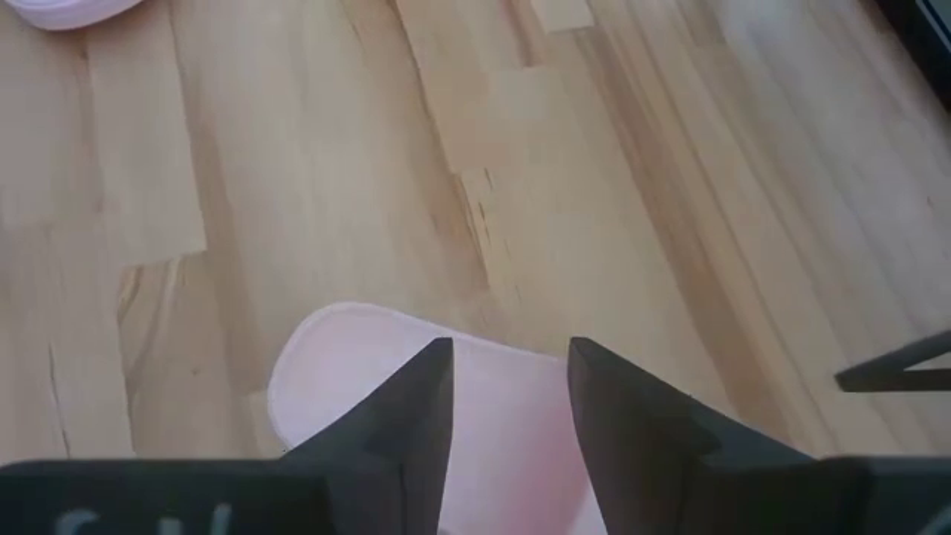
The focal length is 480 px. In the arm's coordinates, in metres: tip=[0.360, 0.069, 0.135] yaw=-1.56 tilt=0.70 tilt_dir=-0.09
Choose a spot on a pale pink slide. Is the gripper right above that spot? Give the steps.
Pale pink slide: at (357, 373)
Where the gripper would land: (469, 400)
Error right in the picture ≈ -0.053 m
Error up in the picture ≈ 0.010 m
Picture right, in the arm's axes = (cos(yaw), sin(yaw)) = (cos(-1.56), sin(-1.56)) = (0.011, -1.000)
Picture up, in the arm's axes = (-sin(yaw), cos(yaw)) = (1.000, 0.011)
Move = error right × picture right + error up × picture up = -0.053 × (0.011, -1.000) + 0.010 × (1.000, 0.011) = (0.009, 0.053) m
Target = tip + move = (0.360, 0.069) + (0.009, 0.053) = (0.369, 0.122) m
Distance to move = √(0.009² + 0.053²) = 0.054 m
Lined up (within 0.02 m)? 0.054 ≥ 0.02, so no
